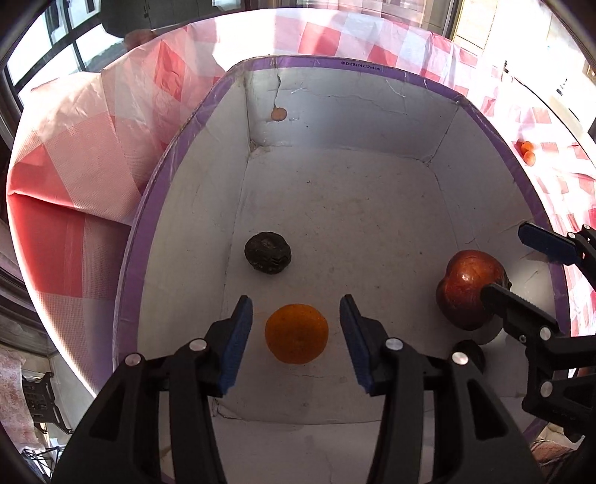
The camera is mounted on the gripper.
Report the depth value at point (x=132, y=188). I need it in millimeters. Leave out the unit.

96

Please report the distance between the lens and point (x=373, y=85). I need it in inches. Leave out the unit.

7

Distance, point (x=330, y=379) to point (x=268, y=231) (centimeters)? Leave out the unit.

14

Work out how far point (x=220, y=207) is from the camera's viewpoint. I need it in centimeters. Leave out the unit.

18

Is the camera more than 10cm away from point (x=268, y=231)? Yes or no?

yes

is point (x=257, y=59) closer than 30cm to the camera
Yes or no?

yes

